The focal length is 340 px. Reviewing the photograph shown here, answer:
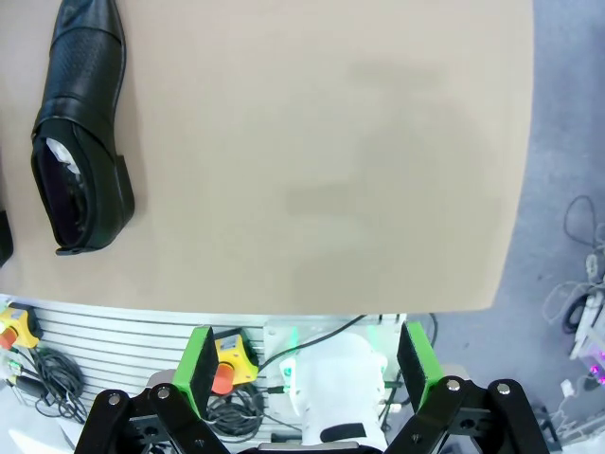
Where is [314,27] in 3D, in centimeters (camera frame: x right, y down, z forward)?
(1.1, -18.1, 27.5)

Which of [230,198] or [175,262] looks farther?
[175,262]

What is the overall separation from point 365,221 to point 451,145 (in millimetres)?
117

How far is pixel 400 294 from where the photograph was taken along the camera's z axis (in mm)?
378

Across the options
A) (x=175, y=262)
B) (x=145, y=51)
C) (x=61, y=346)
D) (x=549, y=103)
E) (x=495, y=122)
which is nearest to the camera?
(x=145, y=51)

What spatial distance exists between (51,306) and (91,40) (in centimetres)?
56.1

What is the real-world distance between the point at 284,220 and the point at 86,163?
19.5 cm

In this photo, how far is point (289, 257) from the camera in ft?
1.18

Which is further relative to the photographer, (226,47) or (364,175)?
(364,175)

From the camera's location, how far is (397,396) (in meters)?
0.58

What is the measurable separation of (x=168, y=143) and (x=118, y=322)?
41.6 centimetres

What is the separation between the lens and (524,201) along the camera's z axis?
1.24 m

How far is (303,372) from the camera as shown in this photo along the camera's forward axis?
0.51 m

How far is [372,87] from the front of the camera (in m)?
0.30

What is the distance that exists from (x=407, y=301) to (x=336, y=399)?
0.584 ft

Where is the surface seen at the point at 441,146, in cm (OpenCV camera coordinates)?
(13.7, -8.0, 31.5)

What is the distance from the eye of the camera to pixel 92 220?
251 millimetres

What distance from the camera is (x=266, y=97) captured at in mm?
299

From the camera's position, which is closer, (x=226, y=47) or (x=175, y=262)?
(x=226, y=47)

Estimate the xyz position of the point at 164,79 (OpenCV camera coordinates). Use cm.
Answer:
(-13.2, -14.1, 29.0)

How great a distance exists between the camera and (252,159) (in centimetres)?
32.1

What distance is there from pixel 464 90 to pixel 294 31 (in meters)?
0.17

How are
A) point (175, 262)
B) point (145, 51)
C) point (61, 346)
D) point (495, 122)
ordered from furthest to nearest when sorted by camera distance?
point (61, 346) > point (175, 262) > point (495, 122) > point (145, 51)
